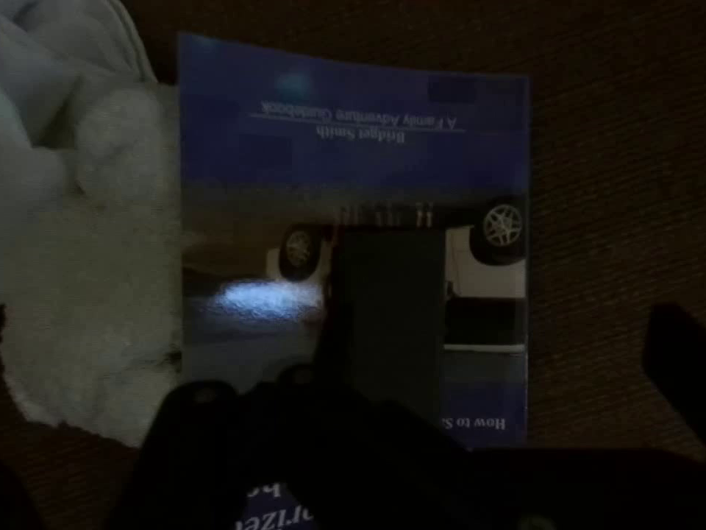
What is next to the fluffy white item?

a blue book

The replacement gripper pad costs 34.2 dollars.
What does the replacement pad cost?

34.2 dollars

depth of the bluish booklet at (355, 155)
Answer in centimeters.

23.3 cm.

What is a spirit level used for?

A spirit level is used to check whether a surface is horizontal or vertical.

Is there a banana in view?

No, there is no banana in view.

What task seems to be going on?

handling a dark rectangular object

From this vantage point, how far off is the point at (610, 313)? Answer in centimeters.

24.5 cm.

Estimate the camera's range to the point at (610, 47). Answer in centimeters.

24.9 cm.

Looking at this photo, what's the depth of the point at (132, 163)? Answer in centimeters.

20.7 cm.

